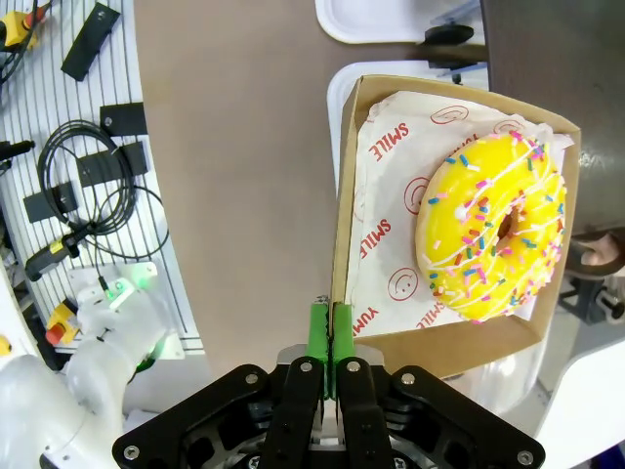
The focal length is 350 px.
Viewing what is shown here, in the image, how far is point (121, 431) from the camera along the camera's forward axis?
45.5cm

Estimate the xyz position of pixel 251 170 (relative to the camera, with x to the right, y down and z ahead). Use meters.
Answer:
(-0.081, -0.093, 0.452)

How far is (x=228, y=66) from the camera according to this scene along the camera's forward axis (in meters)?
0.40

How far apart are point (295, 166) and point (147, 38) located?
27.2 centimetres

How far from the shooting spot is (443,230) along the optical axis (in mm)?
145

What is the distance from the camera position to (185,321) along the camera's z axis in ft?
2.33

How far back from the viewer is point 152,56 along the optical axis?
0.39 m

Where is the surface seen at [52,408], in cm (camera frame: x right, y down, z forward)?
(-33.7, 21.5, 33.2)

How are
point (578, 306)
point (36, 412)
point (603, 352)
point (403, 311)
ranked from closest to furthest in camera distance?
point (403, 311), point (36, 412), point (603, 352), point (578, 306)

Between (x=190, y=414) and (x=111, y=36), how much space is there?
0.69 metres

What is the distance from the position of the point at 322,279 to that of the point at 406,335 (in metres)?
0.30

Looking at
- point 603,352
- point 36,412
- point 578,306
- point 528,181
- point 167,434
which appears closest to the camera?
point 167,434

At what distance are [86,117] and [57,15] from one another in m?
0.25

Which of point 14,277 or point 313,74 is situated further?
point 14,277

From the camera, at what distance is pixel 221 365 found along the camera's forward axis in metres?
0.57

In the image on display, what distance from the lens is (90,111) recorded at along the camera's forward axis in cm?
54.7

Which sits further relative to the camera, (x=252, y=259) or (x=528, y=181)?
(x=252, y=259)

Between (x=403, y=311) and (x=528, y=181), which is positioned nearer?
(x=528, y=181)

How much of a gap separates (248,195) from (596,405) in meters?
1.05

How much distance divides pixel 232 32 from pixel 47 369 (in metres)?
0.51

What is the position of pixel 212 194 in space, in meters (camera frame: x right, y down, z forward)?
(-0.136, -0.064, 0.463)

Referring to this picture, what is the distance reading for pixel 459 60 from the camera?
1.209ft

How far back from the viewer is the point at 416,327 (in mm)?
215
